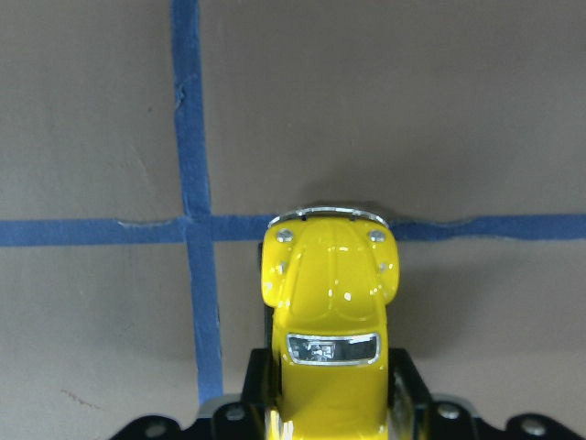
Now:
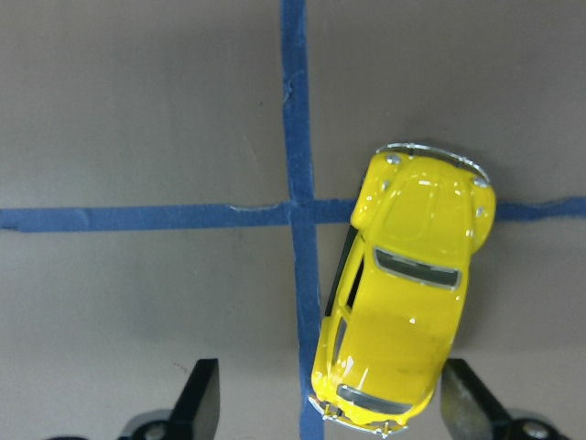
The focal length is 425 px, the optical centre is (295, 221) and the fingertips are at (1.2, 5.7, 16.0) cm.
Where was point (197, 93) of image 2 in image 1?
[76, 95]
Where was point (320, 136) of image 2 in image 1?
[216, 147]
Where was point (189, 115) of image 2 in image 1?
[68, 120]
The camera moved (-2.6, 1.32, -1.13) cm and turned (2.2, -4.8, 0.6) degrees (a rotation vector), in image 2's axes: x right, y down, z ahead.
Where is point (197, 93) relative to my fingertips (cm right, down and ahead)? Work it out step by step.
Same point in image 1: (76, 95)
Lens distortion: small
With the camera's turn undone = (76, 95) rotated by (-2.2, 4.8, -0.6) degrees = (120, 119)
Disparity in x = 120 - 197 = -77 px
Pixels from centre = 120 - 295 = -175 px
Depth = (focal length * move right - pixels from centre * move ahead) / disparity = (425 * (-2.6) - (-175) * (-1.13)) / (-77) = (-1105 - 197.75) / (-77) = -1302.75 / (-77) = 16.9 cm
Right of the camera = (x - centre x) * depth / focal length = (197 - 295) * 16.9 / 425 = -3.9 cm
Down from the camera = (y - centre y) * depth / focal length = (93 - 221) * 16.9 / 425 = -5.1 cm
From the fingertips = (right, down, depth) - fingertips = (-3.9, -5.1, 16.9) - (1.2, 5.7, 16.0) = (-5.1, -10.8, 0.9) cm
Would closing now pinch that exact spot? no
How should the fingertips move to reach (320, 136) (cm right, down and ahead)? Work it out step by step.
Same point in image 1: (216, 147)
Lens distortion: small
With the camera's turn undone = (216, 147) rotated by (-2.2, 4.8, -0.6) degrees = (252, 165)
Disparity in x = 252 - 320 = -68 px
Pixels from centre = 252 - 295 = -43 px
Depth = (focal length * move right - pixels from centre * move ahead) / disparity = (425 * (-2.6) - (-43) * (-1.13)) / (-68) = (-1105 - 48.59) / (-68) = -1153.59 / (-68) = 17.0 cm
Right of the camera = (x - centre x) * depth / focal length = (320 - 295) * 17.0 / 425 = 1.0 cm
Down from the camera = (y - centre y) * depth / focal length = (136 - 221) * 17.0 / 425 = -3.4 cm
From the fingertips = (right, down, depth) - fingertips = (1.0, -3.4, 17.0) - (1.2, 5.7, 16.0) = (-0.2, -9.1, 1.0) cm
Would closing now pinch that exact spot? no
